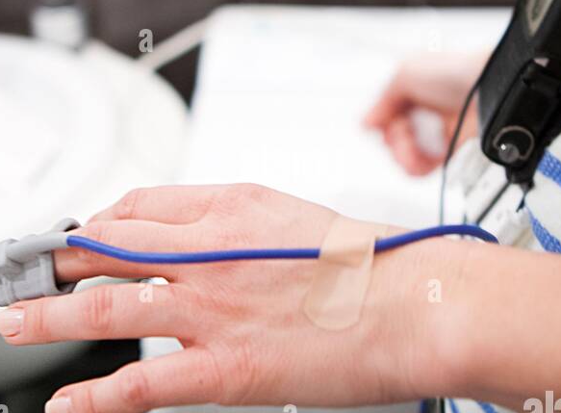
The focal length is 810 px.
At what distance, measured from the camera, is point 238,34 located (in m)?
1.02

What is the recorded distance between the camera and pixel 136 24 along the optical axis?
1193 millimetres

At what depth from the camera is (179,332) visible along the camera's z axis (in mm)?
360

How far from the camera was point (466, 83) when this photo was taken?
675mm

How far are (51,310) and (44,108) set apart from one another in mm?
722

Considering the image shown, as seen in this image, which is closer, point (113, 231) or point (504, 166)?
point (113, 231)

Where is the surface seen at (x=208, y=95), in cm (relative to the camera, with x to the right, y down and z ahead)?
(-8, -12, 85)

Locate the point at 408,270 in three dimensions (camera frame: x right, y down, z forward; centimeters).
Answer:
(6, 3, 35)

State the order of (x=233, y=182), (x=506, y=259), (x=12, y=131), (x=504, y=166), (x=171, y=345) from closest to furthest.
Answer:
(x=506, y=259)
(x=233, y=182)
(x=504, y=166)
(x=171, y=345)
(x=12, y=131)

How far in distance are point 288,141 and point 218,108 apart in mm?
107

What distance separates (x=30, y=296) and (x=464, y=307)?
0.20 metres

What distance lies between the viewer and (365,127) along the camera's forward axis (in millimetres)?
775

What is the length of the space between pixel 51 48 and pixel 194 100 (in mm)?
325

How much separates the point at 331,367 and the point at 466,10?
2.92ft

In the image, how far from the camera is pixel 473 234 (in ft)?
1.23

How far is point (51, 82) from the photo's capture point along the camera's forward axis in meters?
1.04

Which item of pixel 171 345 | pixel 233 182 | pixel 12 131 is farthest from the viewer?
pixel 12 131

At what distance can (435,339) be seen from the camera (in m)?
0.33

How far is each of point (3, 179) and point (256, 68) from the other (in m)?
0.30

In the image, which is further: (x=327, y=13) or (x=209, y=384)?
(x=327, y=13)

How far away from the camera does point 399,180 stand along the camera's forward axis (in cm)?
70

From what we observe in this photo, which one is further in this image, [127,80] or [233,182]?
[127,80]

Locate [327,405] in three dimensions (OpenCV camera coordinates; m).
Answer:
(0.02, 0.09, 0.36)
